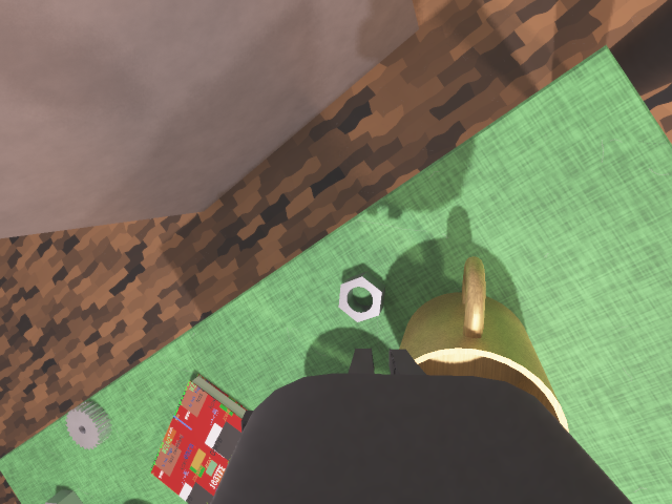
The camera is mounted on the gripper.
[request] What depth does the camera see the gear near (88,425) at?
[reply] It's roughly 0.406 m from the lens.
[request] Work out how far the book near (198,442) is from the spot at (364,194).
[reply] Estimated: 0.801 m.
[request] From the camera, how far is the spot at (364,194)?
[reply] Close to 1.047 m.
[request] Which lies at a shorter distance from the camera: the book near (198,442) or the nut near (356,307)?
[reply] The nearer one is the nut.
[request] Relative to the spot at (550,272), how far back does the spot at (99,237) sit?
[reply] Around 1.145 m deeper.
